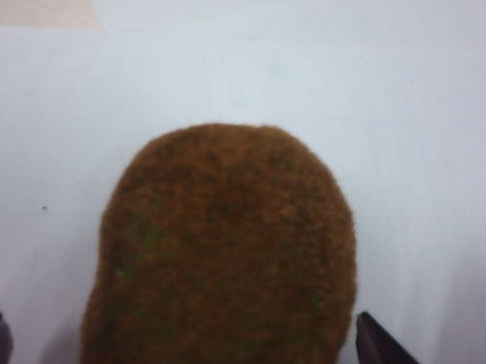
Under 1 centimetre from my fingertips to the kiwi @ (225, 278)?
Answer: no
